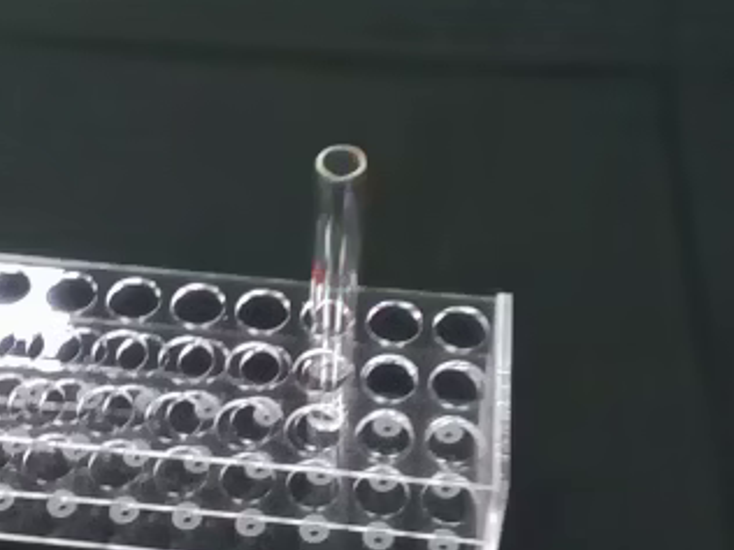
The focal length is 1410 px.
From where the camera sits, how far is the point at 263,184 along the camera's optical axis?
0.655 metres

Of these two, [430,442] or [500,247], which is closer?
[430,442]

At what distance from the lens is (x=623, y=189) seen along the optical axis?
2.174 feet

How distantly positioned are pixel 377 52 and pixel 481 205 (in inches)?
4.57

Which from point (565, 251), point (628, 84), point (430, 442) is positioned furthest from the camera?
point (628, 84)

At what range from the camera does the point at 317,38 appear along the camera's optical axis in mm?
724

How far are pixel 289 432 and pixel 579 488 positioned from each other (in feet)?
0.381

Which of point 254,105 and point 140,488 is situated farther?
point 254,105

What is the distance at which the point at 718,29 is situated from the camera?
739 millimetres

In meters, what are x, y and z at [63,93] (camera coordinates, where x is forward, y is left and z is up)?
(0.690, 0.150, 0.090)

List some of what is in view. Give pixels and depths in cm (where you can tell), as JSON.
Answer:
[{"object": "test tube", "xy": [340, 263], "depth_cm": 48.7}, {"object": "clear rack", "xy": [159, 416]}]

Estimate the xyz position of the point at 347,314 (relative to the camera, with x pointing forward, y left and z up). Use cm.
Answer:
(50.9, 0.7, -1.4)

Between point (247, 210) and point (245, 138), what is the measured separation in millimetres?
47

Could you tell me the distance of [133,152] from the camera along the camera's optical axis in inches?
26.22

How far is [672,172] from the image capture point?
26.40 inches

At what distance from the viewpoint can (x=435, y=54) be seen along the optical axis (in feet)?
2.360

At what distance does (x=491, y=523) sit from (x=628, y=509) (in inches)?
3.36

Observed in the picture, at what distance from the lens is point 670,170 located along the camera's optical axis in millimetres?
672
